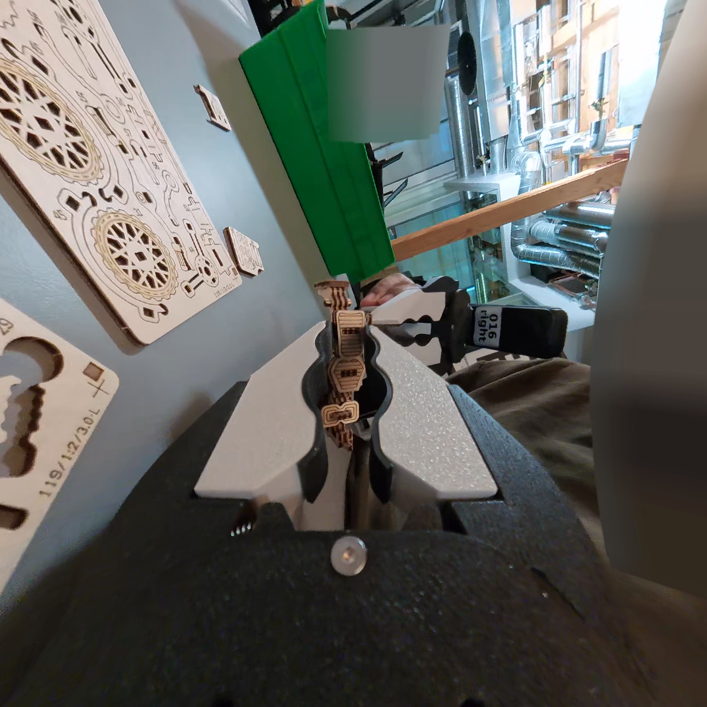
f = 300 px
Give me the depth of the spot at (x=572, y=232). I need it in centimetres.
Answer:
Around 270.6cm
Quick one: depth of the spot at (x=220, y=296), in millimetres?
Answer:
Around 154mm
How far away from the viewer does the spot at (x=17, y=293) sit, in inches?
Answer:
Around 2.9in
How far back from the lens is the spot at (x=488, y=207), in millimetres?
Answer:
Around 2675mm
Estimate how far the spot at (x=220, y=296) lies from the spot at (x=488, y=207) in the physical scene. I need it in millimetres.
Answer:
Around 3109mm
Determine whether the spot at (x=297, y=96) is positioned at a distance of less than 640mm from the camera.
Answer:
Yes
